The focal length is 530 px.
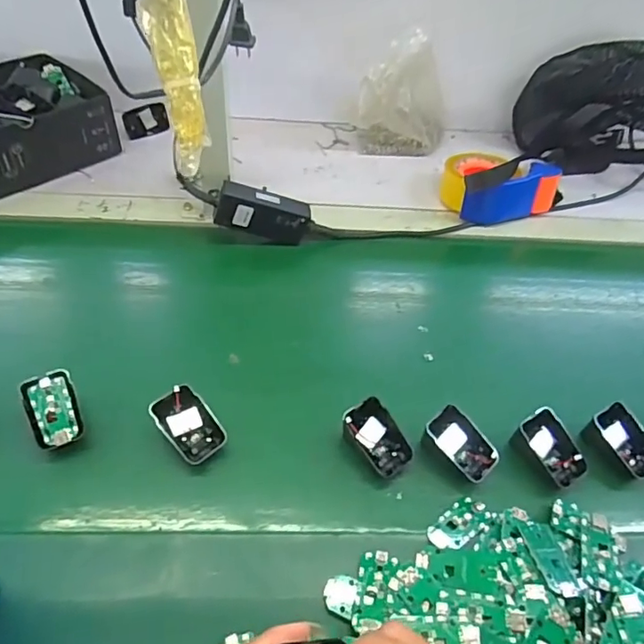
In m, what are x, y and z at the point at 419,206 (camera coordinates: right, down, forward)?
(0.143, -0.169, 0.779)

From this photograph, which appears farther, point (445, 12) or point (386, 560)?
point (445, 12)

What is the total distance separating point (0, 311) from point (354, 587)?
48.6 centimetres

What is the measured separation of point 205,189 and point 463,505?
461 mm

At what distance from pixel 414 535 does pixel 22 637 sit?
308 mm

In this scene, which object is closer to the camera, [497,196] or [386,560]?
[386,560]

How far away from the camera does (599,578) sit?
0.429m

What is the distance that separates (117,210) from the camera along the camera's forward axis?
719 mm

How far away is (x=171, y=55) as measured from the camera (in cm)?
20.9

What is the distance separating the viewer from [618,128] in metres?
0.911

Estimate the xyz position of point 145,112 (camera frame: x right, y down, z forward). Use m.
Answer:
(-0.283, -0.335, 0.849)

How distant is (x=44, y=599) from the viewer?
0.397 metres

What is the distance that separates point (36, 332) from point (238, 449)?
268mm

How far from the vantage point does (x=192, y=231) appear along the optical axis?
2.368 ft

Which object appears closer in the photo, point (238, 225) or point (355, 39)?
point (238, 225)

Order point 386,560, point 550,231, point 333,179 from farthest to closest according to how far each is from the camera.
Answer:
point 333,179 → point 550,231 → point 386,560

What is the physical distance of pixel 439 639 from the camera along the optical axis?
1.247ft

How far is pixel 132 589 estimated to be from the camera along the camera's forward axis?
413 mm

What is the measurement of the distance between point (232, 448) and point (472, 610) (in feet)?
0.843

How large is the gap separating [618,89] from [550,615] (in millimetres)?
792

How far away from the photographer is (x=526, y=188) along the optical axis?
72.8 centimetres

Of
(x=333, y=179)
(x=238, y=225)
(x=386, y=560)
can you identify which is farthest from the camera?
(x=333, y=179)

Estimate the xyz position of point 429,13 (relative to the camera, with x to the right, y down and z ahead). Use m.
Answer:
(0.169, -0.485, 0.835)
